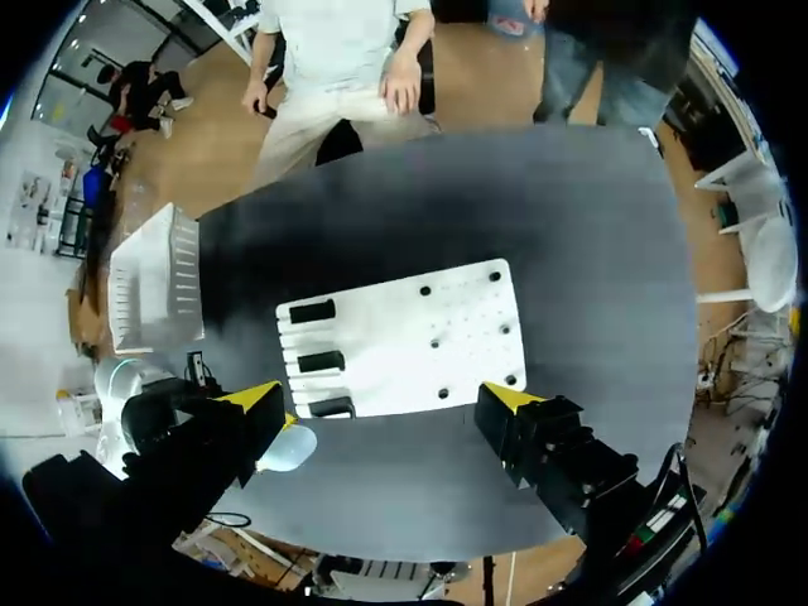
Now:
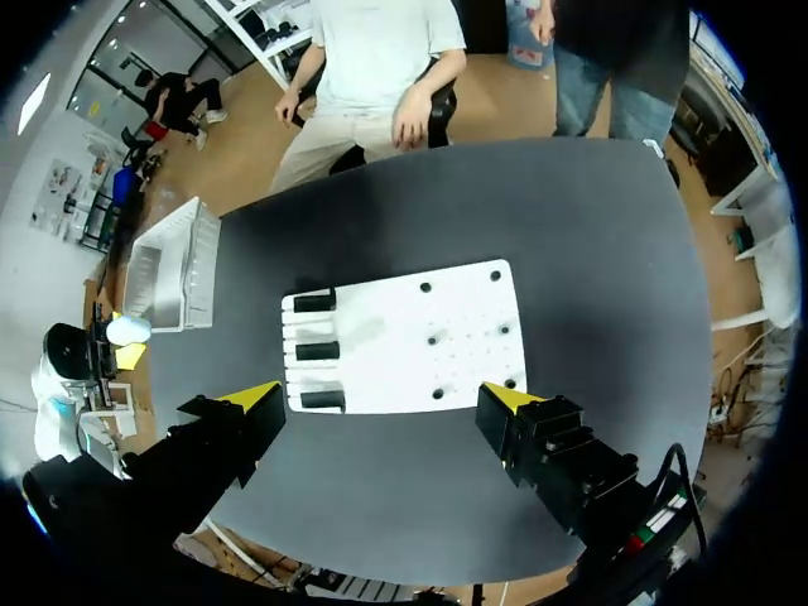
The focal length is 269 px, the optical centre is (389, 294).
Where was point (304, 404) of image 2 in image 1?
[313, 413]
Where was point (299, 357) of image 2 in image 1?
[302, 369]
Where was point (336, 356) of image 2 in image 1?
[340, 366]
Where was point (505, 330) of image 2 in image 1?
[506, 329]
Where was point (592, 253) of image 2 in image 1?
[588, 249]
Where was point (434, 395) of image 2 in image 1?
[440, 395]
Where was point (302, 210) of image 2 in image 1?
[286, 210]
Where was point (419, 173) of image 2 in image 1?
[411, 167]
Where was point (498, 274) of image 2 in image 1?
[497, 275]
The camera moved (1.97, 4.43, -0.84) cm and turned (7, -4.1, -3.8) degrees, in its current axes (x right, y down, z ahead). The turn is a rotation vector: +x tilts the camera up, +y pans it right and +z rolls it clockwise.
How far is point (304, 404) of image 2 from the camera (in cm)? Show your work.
In image 1: (313, 413)
Lens distortion: too large to triangulate
Depth ≈ 29.3 cm
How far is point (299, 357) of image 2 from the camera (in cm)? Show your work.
In image 1: (302, 369)
Lens distortion: small
Corrected for the turn = (302, 369) rotated by (-7, 4.1, 3.8) degrees = (314, 398)
Parallax in y = 398 − 357 = 41 px
Pixels from centre = 398 − 294 = 104 px
Depth = (focal length × move down − pixels from centre × move ahead) ÷ parallax = (269 × 4.43 − 104 × (-0.84)) ÷ 41 = (1191.67 − (-87.36)) ÷ 41 = 1279.03 ÷ 41 = 31.2 cm
